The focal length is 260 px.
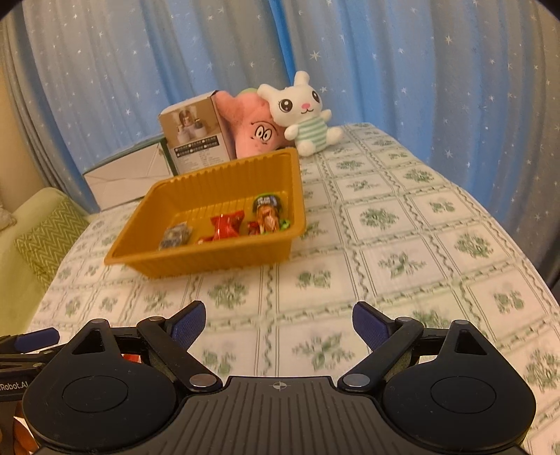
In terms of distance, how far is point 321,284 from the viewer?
0.913 ft

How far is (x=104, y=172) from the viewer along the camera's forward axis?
1.821ft

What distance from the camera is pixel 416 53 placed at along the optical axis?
1.750 feet

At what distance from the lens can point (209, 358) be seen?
9.30 inches

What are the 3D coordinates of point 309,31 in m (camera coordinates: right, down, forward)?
(0.082, -0.560, 0.527)

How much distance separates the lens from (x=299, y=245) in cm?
33.5

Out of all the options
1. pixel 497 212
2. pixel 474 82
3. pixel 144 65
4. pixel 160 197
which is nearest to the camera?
pixel 160 197

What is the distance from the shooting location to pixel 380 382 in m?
0.058

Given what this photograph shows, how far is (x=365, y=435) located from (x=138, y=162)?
0.663 metres

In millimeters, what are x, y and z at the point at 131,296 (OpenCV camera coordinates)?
(-214, 79, 332)

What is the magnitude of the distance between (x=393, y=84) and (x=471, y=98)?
9.79 inches

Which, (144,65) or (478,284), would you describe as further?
(144,65)

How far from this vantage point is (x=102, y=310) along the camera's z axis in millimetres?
319

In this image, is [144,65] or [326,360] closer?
[326,360]

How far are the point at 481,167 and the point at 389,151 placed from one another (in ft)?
1.731

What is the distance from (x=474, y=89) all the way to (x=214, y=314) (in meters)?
0.862

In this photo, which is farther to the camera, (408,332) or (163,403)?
(408,332)

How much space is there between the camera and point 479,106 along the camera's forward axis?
0.534m

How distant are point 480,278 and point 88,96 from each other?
139.7 centimetres

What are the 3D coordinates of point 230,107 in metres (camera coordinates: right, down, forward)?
(-0.107, -0.299, 0.519)

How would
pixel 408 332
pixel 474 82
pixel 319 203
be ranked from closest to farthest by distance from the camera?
pixel 408 332 → pixel 319 203 → pixel 474 82

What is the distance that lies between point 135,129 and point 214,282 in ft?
2.923

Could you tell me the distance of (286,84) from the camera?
648mm
